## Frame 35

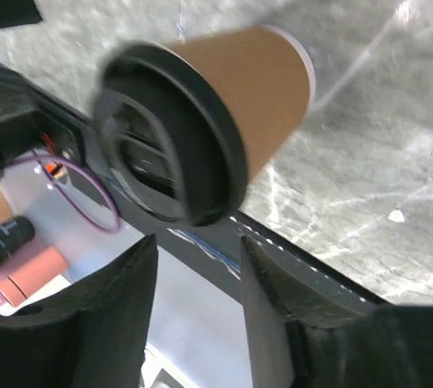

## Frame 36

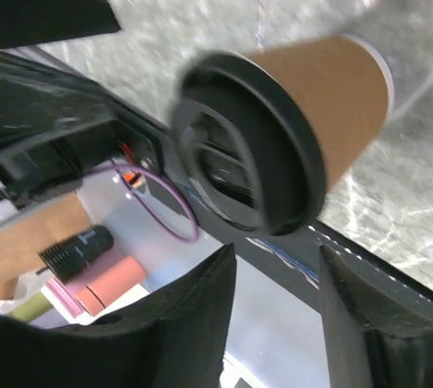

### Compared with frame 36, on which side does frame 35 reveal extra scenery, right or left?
Right

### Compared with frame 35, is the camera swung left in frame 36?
Yes

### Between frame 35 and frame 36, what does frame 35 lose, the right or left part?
Left

